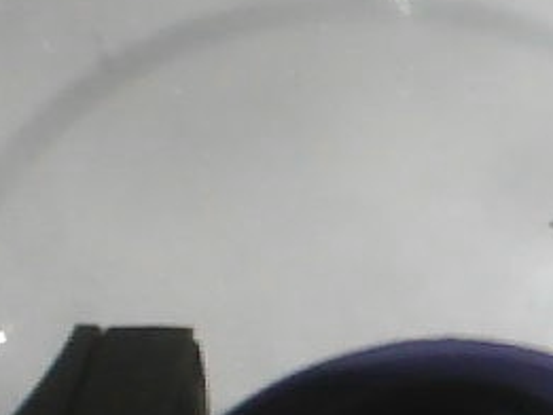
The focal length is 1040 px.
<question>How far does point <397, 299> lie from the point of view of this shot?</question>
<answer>19.7 cm</answer>
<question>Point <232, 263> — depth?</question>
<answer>19.8 cm</answer>
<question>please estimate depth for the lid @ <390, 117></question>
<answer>19.0 cm</answer>
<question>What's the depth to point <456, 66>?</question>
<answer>18.6 cm</answer>
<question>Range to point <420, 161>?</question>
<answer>19.1 cm</answer>
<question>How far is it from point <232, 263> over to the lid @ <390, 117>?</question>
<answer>4.1 cm</answer>
